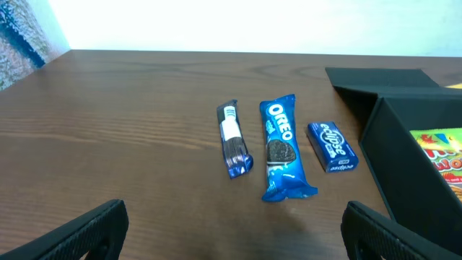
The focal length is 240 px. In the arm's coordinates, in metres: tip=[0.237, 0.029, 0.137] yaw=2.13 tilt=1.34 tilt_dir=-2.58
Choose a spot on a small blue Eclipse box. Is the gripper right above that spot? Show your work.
Small blue Eclipse box: at (334, 152)
Where the gripper would land: below the picture
Offset right in the picture ≈ 0.126 m
Offset up in the picture ≈ 0.156 m
Picture right, in the arm's axes = (cos(yaw), sin(yaw)) = (cos(2.13), sin(2.13)) = (-0.531, 0.848)
Picture up, in the arm's axes = (-sin(yaw), cos(yaw)) = (-0.848, -0.531)
Move = offset right · picture right + offset up · picture up = 0.126 · (-0.531, 0.848) + 0.156 · (-0.848, -0.531) = (-0.199, 0.024) m
Target = tip + move = (0.237, 0.029) + (-0.199, 0.024) = (0.038, 0.053) m
Distance to move = √((-0.199)² + 0.024²) = 0.200 m
Lined up (within 0.02 m)? 0.200 ≥ 0.02, so no
